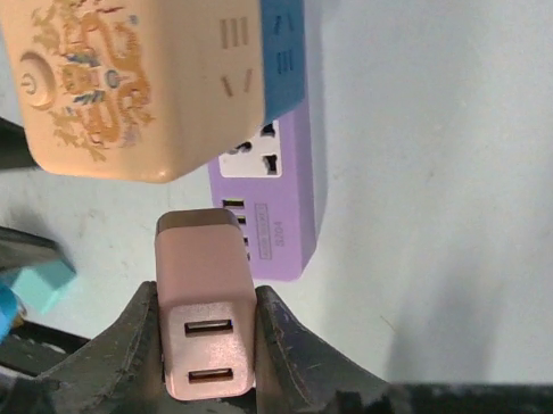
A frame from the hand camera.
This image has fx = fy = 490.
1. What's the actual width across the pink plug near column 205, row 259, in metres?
Roughly 0.024 m.
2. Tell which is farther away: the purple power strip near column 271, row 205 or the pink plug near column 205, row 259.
The purple power strip.
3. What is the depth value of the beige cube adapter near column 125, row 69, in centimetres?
Roughly 12.1 cm.
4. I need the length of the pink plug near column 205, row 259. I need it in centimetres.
Roughly 5.5 cm.
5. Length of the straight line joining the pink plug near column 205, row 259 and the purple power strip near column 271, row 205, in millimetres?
Roughly 130 mm.
